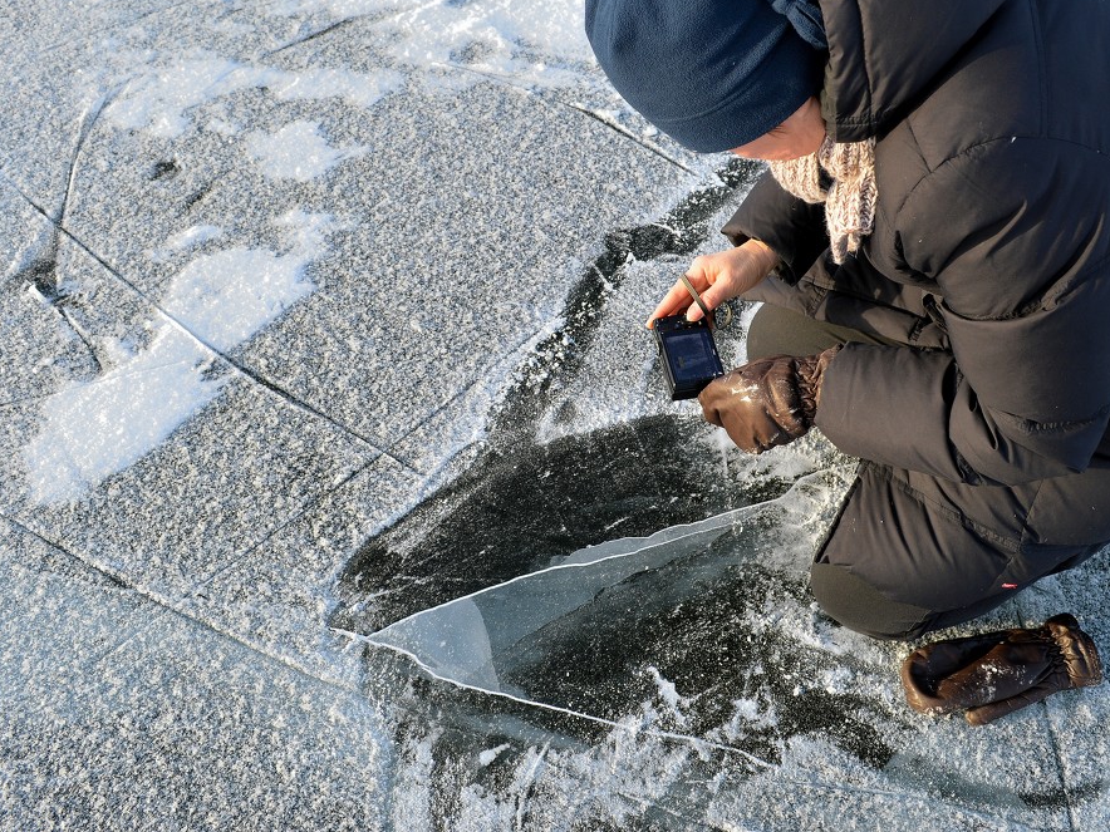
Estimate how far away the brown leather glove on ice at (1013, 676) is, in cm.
171.3
